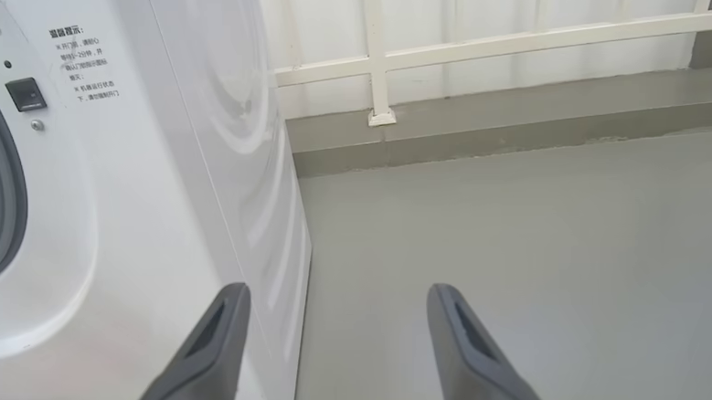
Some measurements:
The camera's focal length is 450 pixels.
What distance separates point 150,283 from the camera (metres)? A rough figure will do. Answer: 0.34 m
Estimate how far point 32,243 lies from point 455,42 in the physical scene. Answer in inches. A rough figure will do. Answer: 36 in
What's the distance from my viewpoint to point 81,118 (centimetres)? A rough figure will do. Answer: 27 cm
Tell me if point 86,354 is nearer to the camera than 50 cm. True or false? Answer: True
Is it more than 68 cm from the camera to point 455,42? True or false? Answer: True
